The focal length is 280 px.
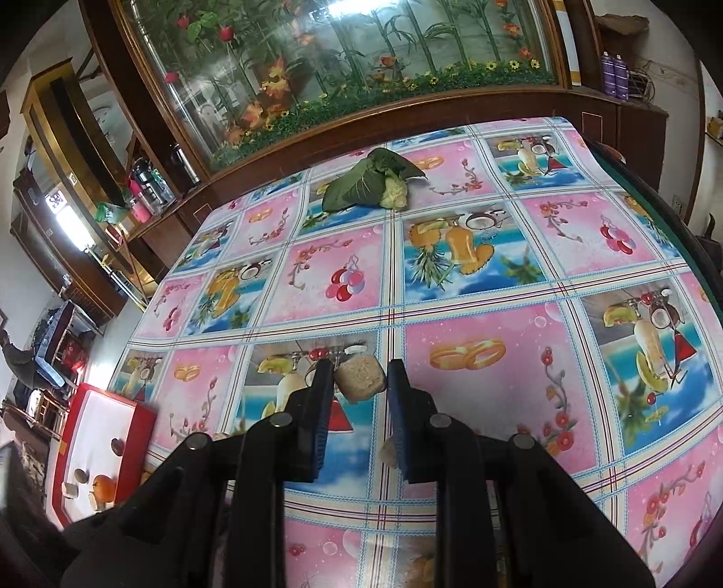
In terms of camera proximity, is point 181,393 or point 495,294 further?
point 181,393

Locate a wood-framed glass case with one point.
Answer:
[343,68]

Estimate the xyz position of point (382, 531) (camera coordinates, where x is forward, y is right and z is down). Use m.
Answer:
(0.120, 0.014, 0.135)

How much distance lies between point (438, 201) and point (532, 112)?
3.274 ft

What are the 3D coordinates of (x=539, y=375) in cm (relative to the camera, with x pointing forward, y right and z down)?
(14.8, 11.8, 5.0)

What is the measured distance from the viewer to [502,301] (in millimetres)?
195

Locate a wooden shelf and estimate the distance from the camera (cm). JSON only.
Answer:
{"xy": [149, 225], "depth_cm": 123.5}

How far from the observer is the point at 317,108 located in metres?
1.003

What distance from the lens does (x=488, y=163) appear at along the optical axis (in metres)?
0.324

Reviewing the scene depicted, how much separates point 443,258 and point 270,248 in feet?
0.786

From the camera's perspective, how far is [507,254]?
8.76 inches

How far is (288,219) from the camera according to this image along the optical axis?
1.364 ft

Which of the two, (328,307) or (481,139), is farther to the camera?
(481,139)

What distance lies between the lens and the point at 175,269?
45.3cm

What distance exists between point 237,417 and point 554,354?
9.89 inches

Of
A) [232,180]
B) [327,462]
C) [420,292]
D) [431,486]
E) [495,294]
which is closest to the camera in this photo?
[431,486]

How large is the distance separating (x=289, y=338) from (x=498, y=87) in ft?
3.946

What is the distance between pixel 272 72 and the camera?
0.844 m

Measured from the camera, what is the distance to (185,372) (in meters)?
0.269
